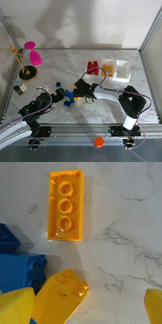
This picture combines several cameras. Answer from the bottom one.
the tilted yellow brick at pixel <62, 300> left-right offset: Left: 2.1 cm
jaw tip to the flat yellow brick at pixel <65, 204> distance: 8.2 cm
